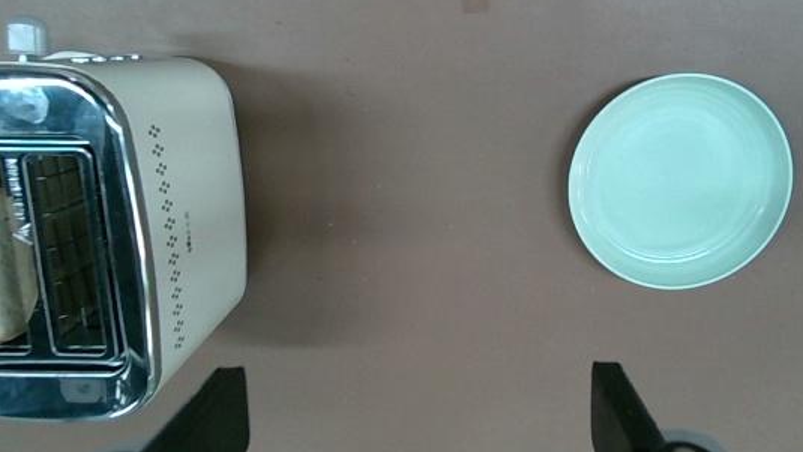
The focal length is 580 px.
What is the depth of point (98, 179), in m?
0.364
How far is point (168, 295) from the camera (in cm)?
40.7
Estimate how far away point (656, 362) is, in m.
0.576
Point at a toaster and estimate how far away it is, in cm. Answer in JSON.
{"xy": [110, 152], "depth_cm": 36.1}
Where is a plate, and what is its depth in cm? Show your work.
Location: (680, 177)
Edge pixels: (569, 181), (791, 181)
Size in pixels = 791 − 569 = 222 px
Actual size ≈ 19.6 cm
Distance = focal length × actual size / size in pixels = 580 × 19.6 / 222 = 51.2 cm
